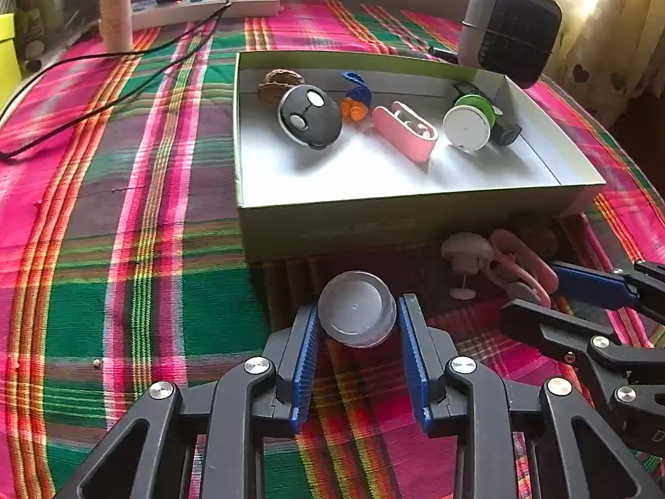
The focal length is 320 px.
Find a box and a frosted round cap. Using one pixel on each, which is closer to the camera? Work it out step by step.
Box: at (368, 179), depth ≈ 18.1 cm
Frosted round cap: at (356, 306), depth ≈ 11.1 cm
Comparison: 11.1 < 18.1
Closer to the camera: frosted round cap
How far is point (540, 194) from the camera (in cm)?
15.7
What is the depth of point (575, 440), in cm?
4.5
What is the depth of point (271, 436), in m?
0.066
